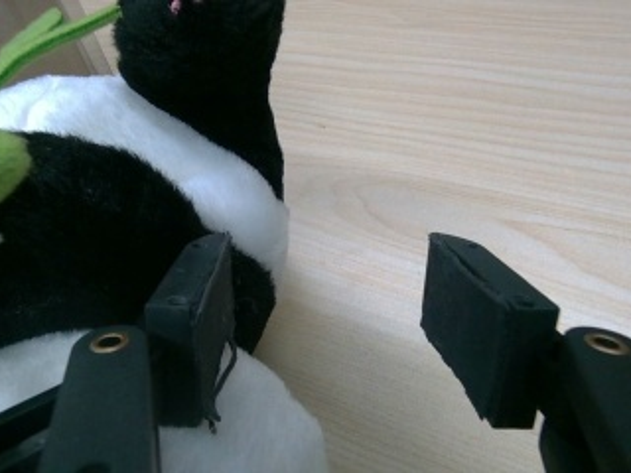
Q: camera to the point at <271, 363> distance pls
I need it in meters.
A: It's roughly 0.171 m from the lens.
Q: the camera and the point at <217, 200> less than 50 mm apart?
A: No
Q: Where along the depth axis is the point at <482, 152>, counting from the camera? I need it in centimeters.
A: Roughly 22.3 cm.
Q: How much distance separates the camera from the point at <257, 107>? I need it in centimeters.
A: It's roughly 13.3 cm from the lens.
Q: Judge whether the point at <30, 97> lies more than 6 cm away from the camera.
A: Yes
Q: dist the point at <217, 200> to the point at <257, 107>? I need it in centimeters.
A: Straight line: 3.7 cm.
